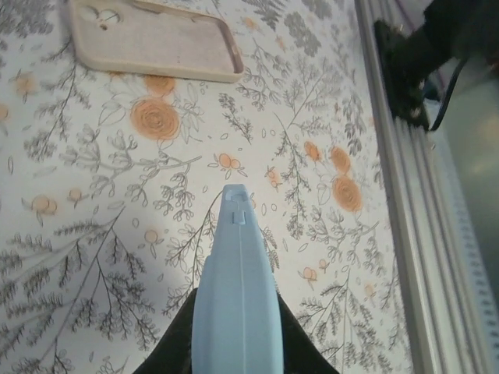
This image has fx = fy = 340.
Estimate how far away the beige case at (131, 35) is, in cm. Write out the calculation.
Real span ≈ 15.5 cm
Opposite edges: (71, 30), (236, 46)
Apparent span = √((236 - 71)² + (46 - 30)²) = 166 px
Depth = focal length · real span / apparent span = 340 · 15.5 / 166 = 31.7 cm
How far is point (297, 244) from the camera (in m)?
0.286
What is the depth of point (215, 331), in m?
0.068
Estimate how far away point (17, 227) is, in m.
0.191
